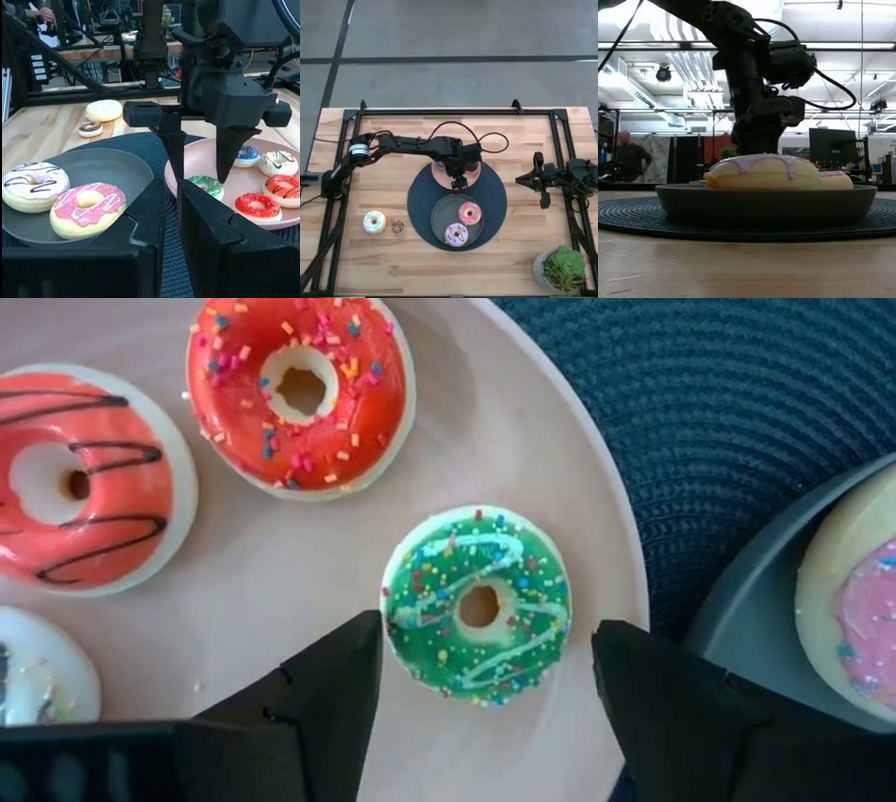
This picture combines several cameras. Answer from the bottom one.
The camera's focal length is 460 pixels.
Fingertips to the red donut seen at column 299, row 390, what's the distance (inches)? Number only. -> 2.8
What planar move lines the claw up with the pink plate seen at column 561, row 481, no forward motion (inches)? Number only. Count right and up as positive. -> [0.7, 1.4]
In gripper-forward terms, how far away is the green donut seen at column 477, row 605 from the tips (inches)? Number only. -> 0.5
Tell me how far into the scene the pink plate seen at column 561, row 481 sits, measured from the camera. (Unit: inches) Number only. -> 4.4
